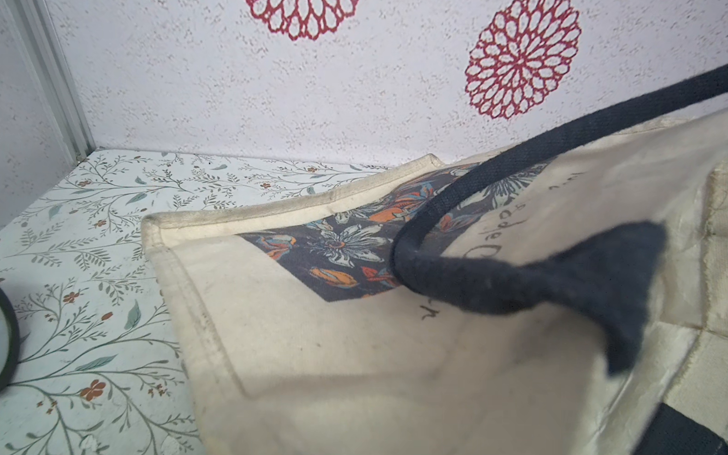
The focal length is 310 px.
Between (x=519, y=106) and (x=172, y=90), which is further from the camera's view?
(x=519, y=106)

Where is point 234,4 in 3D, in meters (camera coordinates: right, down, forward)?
(-0.186, -0.297, 0.430)

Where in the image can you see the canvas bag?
[376, 398]

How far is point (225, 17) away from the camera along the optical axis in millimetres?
437

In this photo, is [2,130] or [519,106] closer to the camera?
[2,130]

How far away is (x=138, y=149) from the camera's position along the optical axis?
1.696 feet

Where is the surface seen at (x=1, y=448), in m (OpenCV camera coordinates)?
(-0.241, 0.139, 0.166)

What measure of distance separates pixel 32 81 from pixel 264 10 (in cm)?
35.6

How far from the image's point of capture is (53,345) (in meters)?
0.22

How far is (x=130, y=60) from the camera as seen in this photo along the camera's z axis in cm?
44.0

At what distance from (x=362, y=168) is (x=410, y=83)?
0.491 ft

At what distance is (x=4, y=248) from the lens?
0.28 metres

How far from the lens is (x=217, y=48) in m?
0.46

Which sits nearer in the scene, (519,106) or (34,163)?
(34,163)

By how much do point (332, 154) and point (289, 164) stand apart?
9.5 centimetres

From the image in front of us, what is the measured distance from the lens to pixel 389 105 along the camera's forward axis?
1.804ft

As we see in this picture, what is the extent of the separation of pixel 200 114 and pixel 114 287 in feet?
1.09

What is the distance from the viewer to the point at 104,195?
0.38 meters
